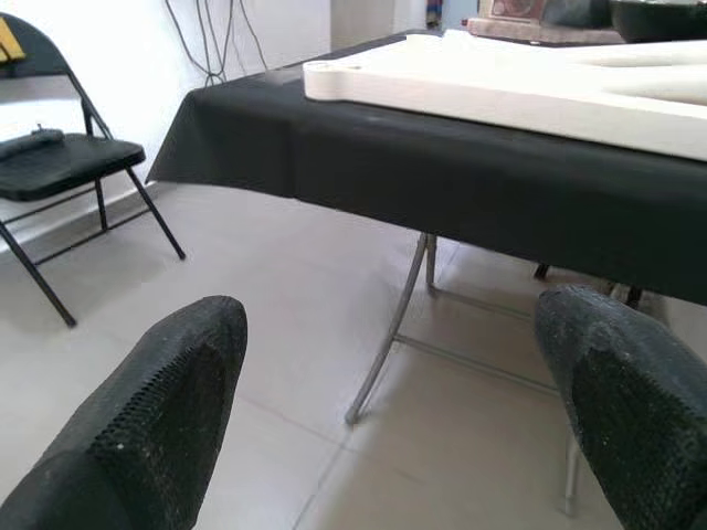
the spot at (126, 456) distance from viewpoint: 2.4 in
the spot at (603, 299) distance from viewpoint: 3.5 in
the spot at (417, 266) distance from viewpoint: 40.1 in
the spot at (652, 441) distance from viewpoint: 2.6 in
the spot at (348, 430) distance from viewpoint: 36.2 in
the spot at (481, 478) distance from viewpoint: 33.4 in
the spot at (412, 462) depth (from camera): 34.4 in
distance the spot at (412, 462) to the spot at (652, 441): 35.2 in
